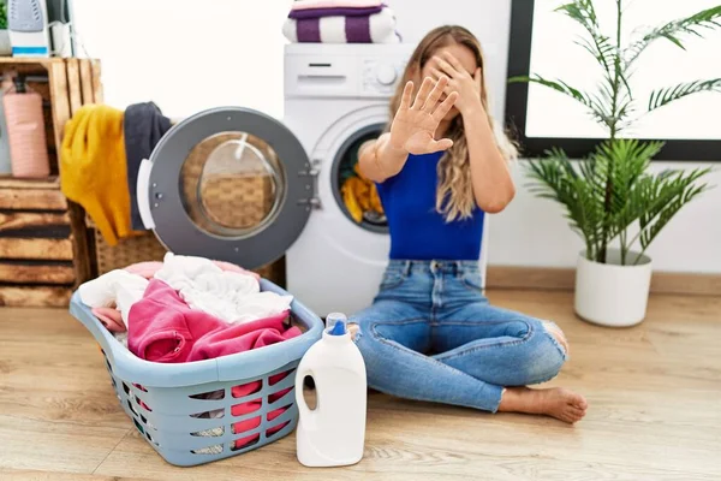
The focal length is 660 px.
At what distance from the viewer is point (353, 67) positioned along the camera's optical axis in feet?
6.23

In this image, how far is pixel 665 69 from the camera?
2.33 meters

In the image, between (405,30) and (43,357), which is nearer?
(43,357)

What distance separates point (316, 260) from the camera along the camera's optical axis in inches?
80.3

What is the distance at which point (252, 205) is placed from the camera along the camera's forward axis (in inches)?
78.7

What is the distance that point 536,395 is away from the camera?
1.49 m

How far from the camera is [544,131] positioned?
2.43 metres

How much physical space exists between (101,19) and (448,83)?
1.55 metres

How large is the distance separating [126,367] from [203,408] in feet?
0.54

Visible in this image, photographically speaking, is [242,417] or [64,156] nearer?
[242,417]

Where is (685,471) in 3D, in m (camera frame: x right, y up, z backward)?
(0.64, -0.46, -1.31)

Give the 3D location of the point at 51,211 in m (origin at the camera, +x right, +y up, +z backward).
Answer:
(-1.01, 0.10, -2.15)

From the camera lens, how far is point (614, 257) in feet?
7.30

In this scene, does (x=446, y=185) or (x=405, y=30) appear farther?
(x=405, y=30)

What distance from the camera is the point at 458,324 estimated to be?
1.61m

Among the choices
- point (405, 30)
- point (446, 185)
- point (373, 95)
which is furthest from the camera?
point (405, 30)

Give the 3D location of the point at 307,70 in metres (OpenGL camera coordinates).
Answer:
(-0.15, 0.49, -1.91)

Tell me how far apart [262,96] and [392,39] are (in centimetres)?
66

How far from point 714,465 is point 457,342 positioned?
1.94 feet

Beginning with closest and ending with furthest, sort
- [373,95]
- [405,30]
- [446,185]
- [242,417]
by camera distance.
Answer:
[242,417] → [446,185] → [373,95] → [405,30]

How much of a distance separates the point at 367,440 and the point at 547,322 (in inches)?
20.1

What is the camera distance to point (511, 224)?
2.48 meters

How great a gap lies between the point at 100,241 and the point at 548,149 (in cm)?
159
